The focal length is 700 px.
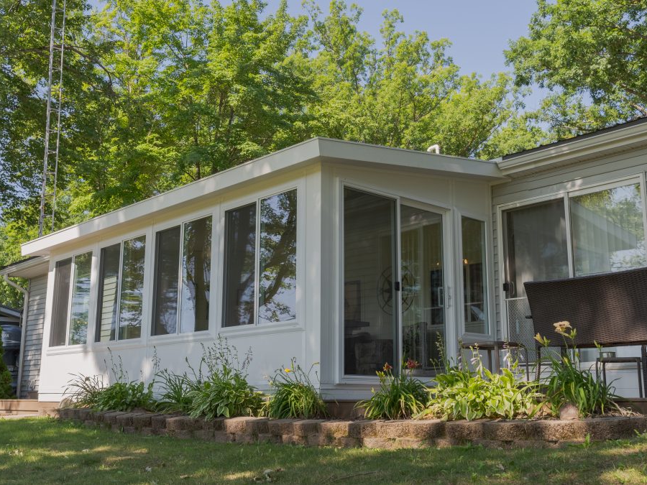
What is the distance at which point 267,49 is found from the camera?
18.0m

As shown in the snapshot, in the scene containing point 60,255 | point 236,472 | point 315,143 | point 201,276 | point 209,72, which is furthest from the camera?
point 209,72

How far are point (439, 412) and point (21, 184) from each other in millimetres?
16800

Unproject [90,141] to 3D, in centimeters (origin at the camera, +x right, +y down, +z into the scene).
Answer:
(-654, -285, 1952)

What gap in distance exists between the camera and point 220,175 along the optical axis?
752cm

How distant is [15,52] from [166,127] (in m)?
4.19

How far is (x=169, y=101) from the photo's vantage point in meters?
18.1

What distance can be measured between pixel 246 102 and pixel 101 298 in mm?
9009

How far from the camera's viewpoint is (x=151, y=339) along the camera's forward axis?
28.2 ft

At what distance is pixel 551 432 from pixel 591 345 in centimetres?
158

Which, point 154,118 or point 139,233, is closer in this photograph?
point 139,233

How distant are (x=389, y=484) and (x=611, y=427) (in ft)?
4.73

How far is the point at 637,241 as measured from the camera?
6789 mm

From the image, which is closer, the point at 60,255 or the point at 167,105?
the point at 60,255

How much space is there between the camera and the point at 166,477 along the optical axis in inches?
162

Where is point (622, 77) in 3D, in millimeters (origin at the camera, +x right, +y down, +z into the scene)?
(6789, -3759, 15930)

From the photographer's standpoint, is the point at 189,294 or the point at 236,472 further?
the point at 189,294

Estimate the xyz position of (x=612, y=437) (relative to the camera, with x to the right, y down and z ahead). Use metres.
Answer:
(1.64, 1.11, 3.98)

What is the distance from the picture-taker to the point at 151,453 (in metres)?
5.20

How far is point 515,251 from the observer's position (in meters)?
7.90

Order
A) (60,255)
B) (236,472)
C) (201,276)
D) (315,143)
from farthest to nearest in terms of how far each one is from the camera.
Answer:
(60,255), (201,276), (315,143), (236,472)

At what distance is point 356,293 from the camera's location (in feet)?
21.8

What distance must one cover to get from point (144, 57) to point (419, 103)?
27.9ft
